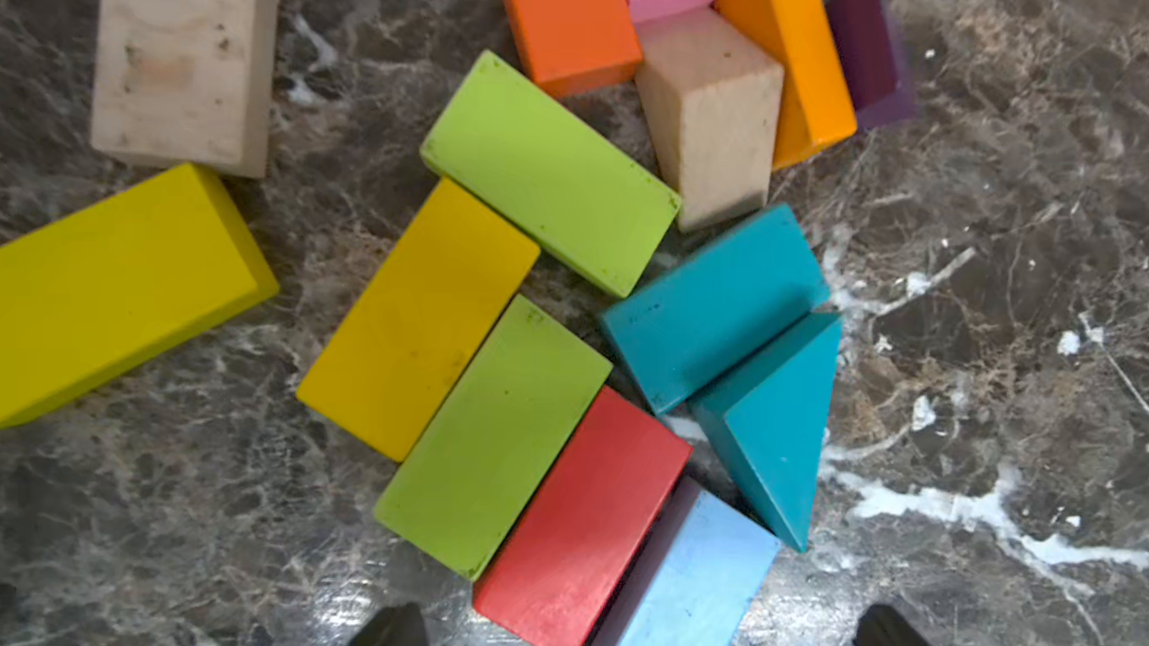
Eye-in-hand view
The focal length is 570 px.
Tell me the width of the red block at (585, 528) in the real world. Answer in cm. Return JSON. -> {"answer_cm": 3.0}
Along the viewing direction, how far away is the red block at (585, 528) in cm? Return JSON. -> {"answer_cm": 14.4}
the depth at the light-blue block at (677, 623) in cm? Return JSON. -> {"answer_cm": 15.1}
